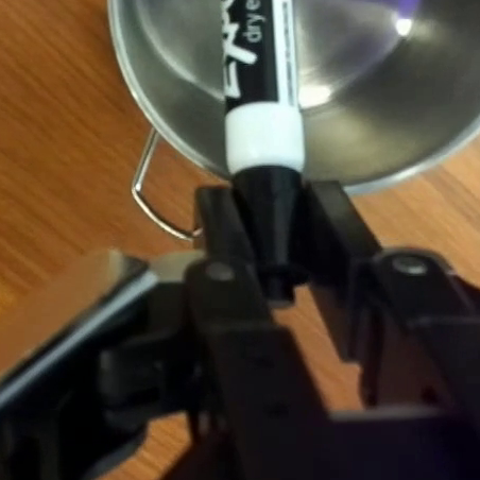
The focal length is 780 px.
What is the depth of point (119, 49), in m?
0.174
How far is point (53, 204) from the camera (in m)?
0.259
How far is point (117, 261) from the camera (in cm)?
13.0
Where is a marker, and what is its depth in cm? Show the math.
Location: (263, 121)
Edges: (224, 50), (294, 47)
Size in the image = sqrt((294 - 224)^2 + (50 - 47)^2) = 70 px
True size ≈ 1.6 cm
Distance = focal length * true size / size in the image = 780 * 1.6 / 70 = 17.8 cm
